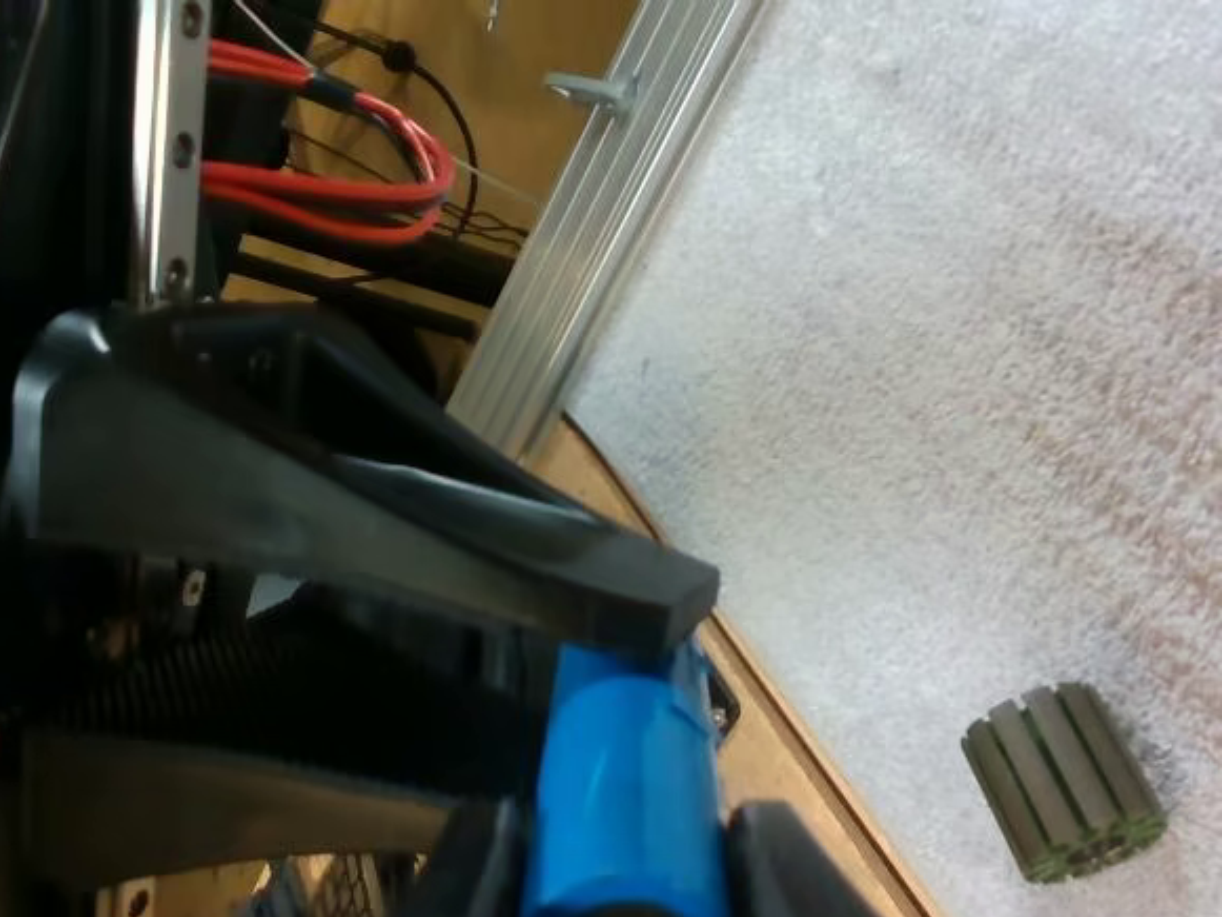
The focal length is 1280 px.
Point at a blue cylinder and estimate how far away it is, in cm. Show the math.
Position in the image: (625, 836)
Endpoints: (532, 826), (719, 823)
Span in the image = sqrt((719 - 532)^2 + (826 - 823)^2) = 187 px
Physical span: about 1.5 cm
Distance from the camera = focal length * physical span / span in the image = 1280 * 1.5 / 187 = 10.3 cm
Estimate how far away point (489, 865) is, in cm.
9.4
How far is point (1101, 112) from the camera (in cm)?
40.3
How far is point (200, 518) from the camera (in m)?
0.14
